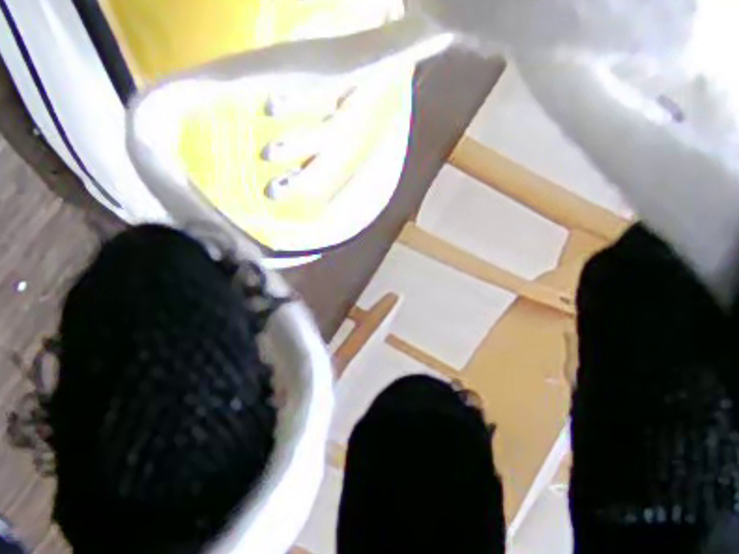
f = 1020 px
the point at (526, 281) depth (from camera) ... 48.9 cm
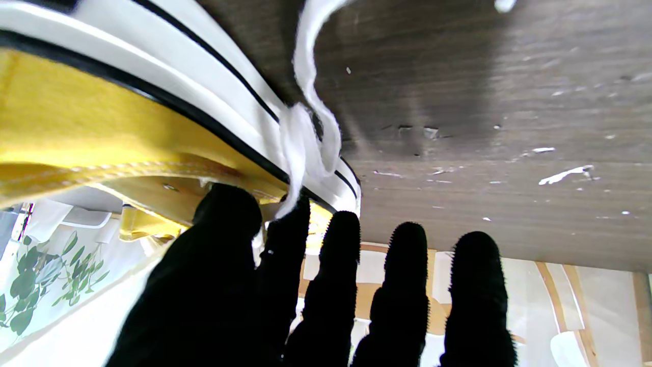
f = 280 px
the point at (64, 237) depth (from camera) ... 71.9 cm
